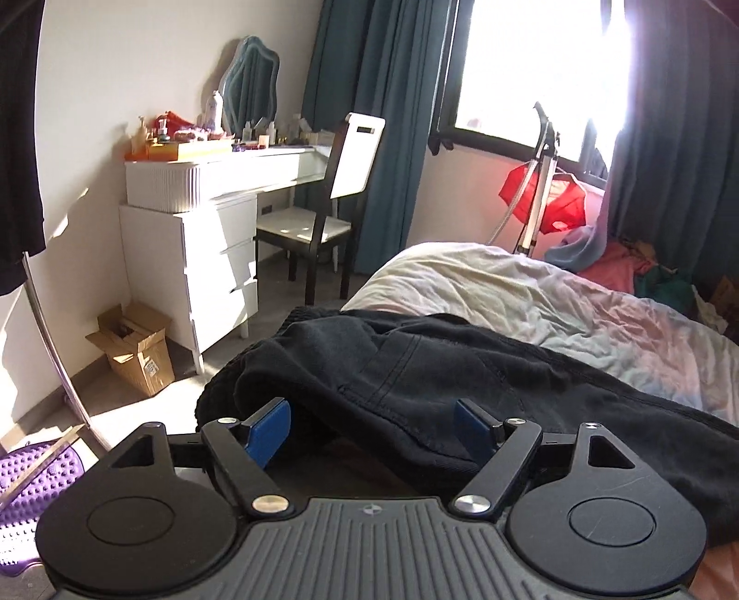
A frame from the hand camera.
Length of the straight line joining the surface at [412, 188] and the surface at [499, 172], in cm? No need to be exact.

47 centimeters.

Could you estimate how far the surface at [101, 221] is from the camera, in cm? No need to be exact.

90 centimeters.

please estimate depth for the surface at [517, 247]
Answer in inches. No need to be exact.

48 inches.

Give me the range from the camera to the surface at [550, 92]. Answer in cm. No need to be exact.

137 centimeters.

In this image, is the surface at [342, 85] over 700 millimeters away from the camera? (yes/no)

Yes.

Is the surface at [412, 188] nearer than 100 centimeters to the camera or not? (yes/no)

No.

